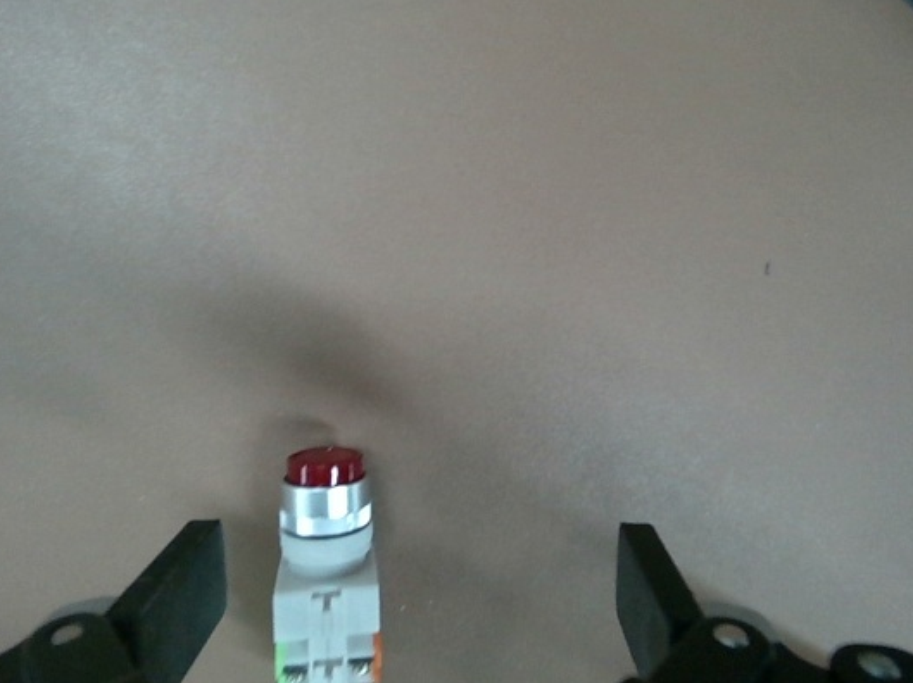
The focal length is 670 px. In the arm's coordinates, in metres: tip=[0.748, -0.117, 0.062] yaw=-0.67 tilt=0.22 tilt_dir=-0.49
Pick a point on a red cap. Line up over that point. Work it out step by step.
Red cap: at (321, 464)
Where the gripper would land: (390, 480)
Gap right in the image ≈ -0.023 m
Gap up in the image ≈ 0.014 m
Image right, in the arm's axes = (cos(yaw), sin(yaw)) = (cos(-0.67), sin(-0.67)) = (0.784, -0.621)
Image up, in the arm's axes = (-sin(yaw), cos(yaw)) = (0.621, 0.784)
Move = gap right · image right + gap up · image up = -0.023 · (0.784, -0.621) + 0.014 · (0.621, 0.784) = (-0.009, 0.025) m
Target = tip + move = (0.748, -0.117) + (-0.009, 0.025) = (0.739, -0.092) m
Length of the move = √((-0.009)² + 0.025²) = 0.027 m
Lined up before the move (within 0.02 m)? 0.027 ≥ 0.02, so no
